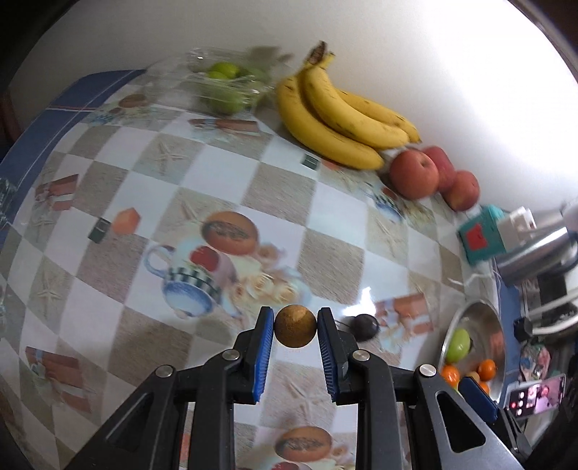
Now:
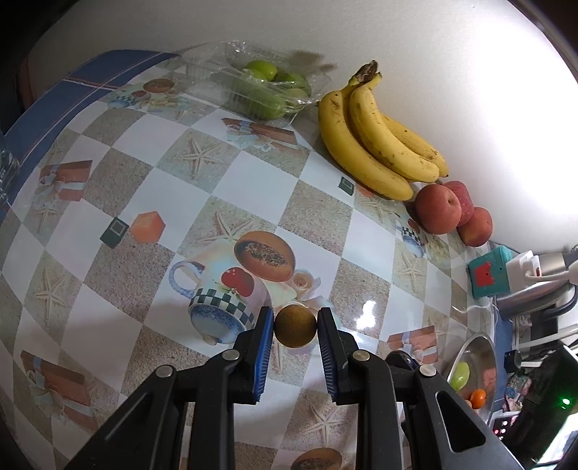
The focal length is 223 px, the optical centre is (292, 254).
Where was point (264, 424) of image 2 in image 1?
hidden
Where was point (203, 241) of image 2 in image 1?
[173, 226]
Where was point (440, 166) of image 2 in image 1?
[409, 131]
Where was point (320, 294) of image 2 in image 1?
[286, 264]
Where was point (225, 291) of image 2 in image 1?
[194, 268]
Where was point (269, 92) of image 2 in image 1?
[227, 89]
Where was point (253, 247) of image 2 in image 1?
[217, 226]
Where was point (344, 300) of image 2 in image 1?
[312, 269]
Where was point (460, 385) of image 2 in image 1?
[460, 354]
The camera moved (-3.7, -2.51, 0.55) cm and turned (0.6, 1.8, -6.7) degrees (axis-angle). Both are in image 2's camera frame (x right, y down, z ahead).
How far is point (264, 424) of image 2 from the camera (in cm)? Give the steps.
Match in image 1: hidden, so can't triangulate
Depth ≈ 13.7 cm
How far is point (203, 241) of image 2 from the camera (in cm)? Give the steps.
Match in image 1: (173, 226)
Lens distortion: too large to triangulate
Depth ≈ 16.9 cm
